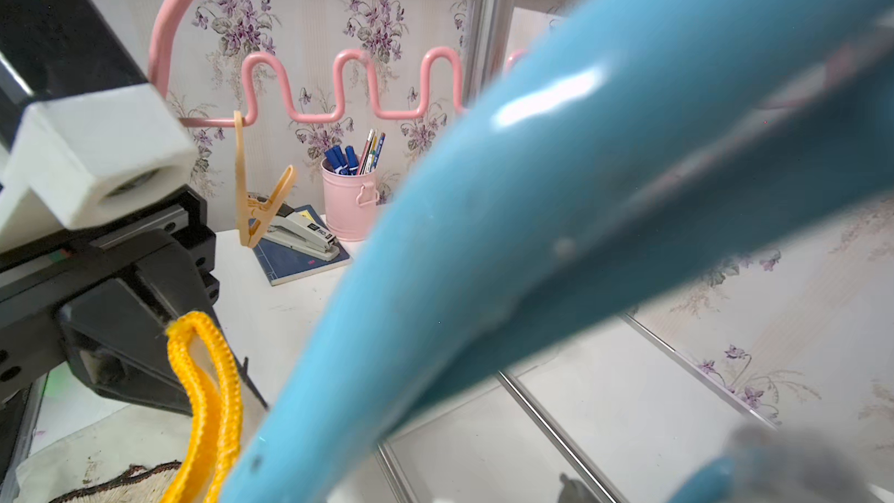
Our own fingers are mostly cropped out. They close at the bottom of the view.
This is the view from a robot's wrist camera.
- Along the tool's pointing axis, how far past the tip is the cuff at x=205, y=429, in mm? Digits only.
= 16
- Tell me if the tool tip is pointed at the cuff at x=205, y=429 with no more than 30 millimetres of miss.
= No
